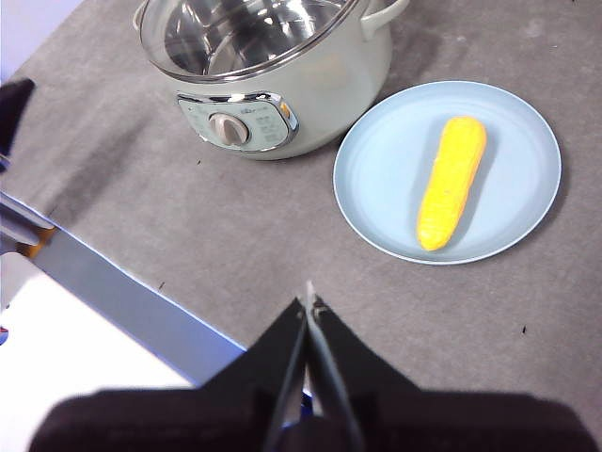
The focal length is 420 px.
Q: What's the distance from my viewpoint to the surface at (383,293)?
A: 379 millimeters.
Q: How far back from the lens is the surface at (216,53)?
A: 498 millimeters.
Q: Which one is more distant from the lens: the surface at (290,378) or the surface at (245,151)?
A: The surface at (245,151).
Q: The surface at (315,401) vs the surface at (545,43): is the first one nearer the camera? Reply YES or NO.
A: YES.
Q: Estimate the camera's range to the surface at (340,103).
A: 412 millimeters.
Q: distance the surface at (216,53) and the surface at (545,43)
A: 360 millimeters.
